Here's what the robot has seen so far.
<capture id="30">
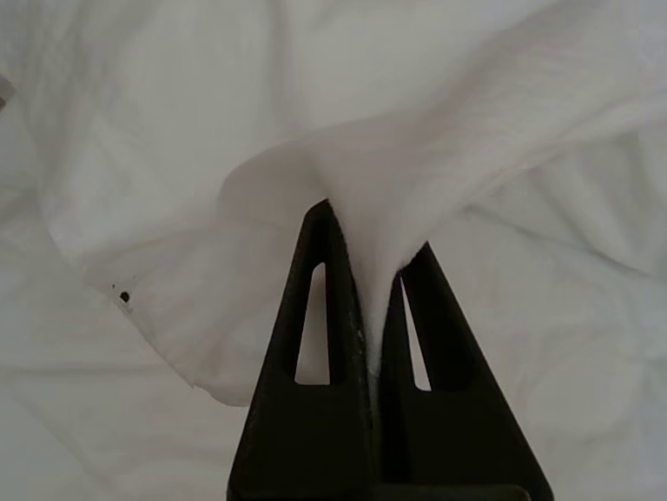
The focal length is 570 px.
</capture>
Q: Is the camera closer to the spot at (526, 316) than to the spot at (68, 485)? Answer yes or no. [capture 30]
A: no
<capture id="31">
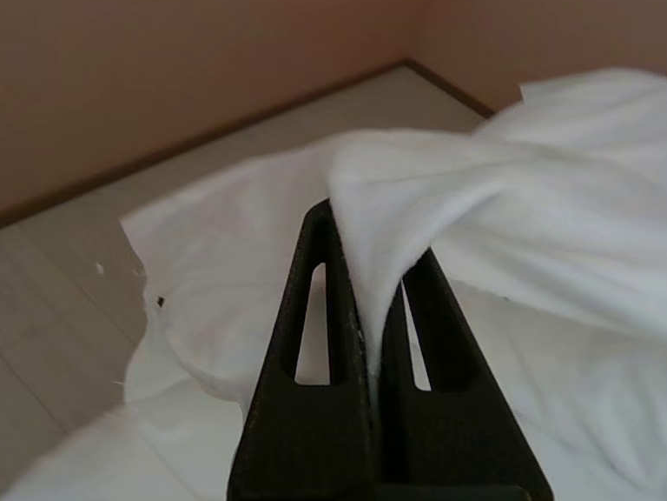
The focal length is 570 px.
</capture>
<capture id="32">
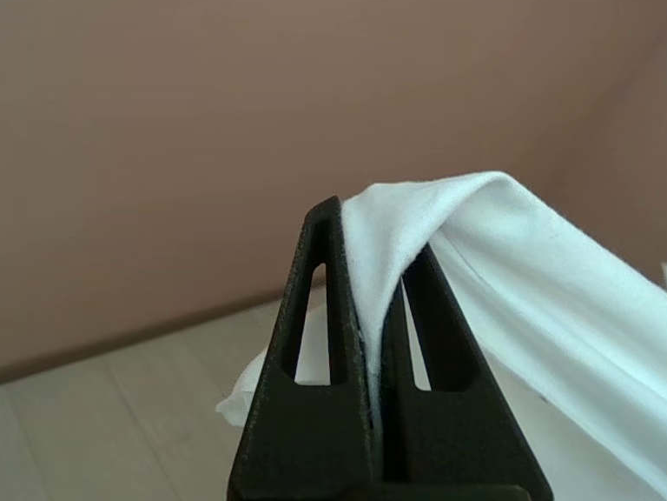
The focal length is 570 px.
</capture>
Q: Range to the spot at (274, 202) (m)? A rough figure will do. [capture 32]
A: 1.24 m from the camera.
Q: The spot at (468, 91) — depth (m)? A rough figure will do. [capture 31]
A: 2.29 m or so.
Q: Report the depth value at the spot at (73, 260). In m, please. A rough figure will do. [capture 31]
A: It's roughly 1.17 m from the lens.
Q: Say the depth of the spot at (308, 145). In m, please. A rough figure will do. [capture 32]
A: I'd estimate 1.19 m.
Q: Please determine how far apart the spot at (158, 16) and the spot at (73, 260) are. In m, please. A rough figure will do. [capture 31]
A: My estimate is 0.55 m.
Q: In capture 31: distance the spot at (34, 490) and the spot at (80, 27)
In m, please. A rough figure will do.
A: Straight line: 0.90 m.
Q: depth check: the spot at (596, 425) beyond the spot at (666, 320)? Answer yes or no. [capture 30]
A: no
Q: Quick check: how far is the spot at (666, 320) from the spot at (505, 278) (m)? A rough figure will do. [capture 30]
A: Around 0.12 m, point to point.
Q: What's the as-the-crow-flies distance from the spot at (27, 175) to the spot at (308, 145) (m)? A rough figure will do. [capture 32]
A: approx 0.56 m
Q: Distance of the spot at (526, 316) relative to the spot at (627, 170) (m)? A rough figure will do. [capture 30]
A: Best guess: 0.10 m.
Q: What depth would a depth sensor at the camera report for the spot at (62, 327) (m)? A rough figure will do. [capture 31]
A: 1.06 m from the camera.
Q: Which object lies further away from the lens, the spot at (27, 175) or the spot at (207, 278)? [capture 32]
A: That's the spot at (207, 278).
